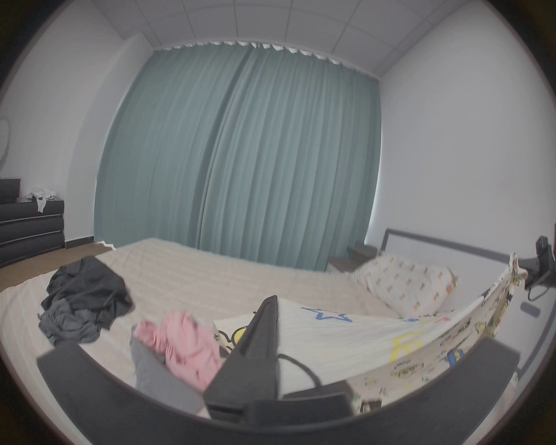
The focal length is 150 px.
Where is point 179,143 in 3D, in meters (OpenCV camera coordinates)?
(-0.975, -0.785, 1.223)

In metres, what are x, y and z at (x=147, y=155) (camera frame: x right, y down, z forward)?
(-1.395, -0.719, 1.202)

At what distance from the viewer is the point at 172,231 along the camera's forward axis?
1.30 metres

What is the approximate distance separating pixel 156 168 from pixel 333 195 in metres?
1.83

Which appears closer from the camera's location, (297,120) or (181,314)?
(181,314)

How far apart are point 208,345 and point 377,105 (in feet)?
8.12

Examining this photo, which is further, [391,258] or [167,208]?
[167,208]

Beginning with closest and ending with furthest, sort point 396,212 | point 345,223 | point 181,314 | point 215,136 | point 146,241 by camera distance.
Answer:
point 181,314
point 146,241
point 396,212
point 215,136
point 345,223

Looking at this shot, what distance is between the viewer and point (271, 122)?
1.29 meters

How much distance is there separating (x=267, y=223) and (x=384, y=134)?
1646mm

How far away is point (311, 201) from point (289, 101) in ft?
3.48

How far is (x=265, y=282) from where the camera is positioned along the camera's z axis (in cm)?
81.0

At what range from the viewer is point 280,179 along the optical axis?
4.454 feet

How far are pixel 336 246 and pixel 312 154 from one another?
3.190 ft

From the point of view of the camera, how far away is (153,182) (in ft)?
4.08

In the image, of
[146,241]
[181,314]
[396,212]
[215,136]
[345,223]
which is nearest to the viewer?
[181,314]

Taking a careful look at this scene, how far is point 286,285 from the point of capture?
0.82 metres

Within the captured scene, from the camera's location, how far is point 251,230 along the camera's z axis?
138.1 centimetres

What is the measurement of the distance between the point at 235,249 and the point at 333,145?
1.42 metres

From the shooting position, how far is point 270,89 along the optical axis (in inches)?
49.13

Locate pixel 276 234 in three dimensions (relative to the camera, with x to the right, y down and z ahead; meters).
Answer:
(-0.012, 0.114, 1.405)

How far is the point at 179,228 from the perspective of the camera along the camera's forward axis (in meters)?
1.30

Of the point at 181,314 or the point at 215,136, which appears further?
the point at 215,136
